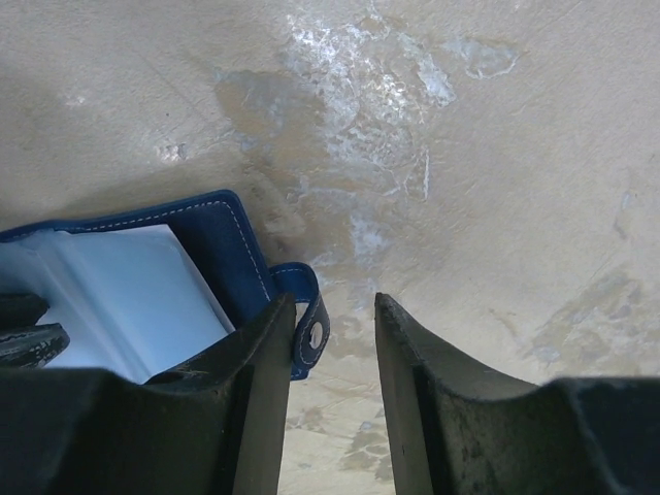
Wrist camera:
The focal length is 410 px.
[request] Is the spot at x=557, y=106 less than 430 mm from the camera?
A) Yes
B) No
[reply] A)
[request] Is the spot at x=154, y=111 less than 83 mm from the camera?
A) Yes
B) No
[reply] B)
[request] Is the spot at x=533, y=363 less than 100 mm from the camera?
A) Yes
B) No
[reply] B)
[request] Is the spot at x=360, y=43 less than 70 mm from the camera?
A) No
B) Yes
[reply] A)
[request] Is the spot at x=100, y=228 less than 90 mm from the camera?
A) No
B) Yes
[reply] A)
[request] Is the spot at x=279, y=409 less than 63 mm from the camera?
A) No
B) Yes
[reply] A)
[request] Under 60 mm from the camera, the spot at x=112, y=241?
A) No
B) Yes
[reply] A)
